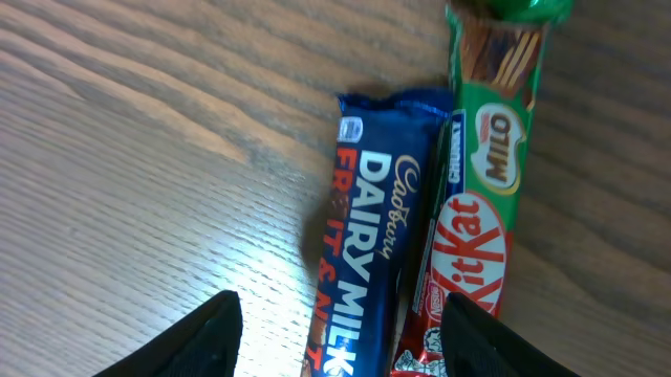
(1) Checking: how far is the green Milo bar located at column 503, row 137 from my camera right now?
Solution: 10.3 cm
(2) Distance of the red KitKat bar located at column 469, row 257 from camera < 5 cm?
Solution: nope
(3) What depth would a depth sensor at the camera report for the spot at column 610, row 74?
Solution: 11.9 cm
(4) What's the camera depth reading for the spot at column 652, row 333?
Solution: 12.0 cm
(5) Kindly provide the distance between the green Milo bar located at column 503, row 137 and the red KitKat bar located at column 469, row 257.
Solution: 3.8 cm
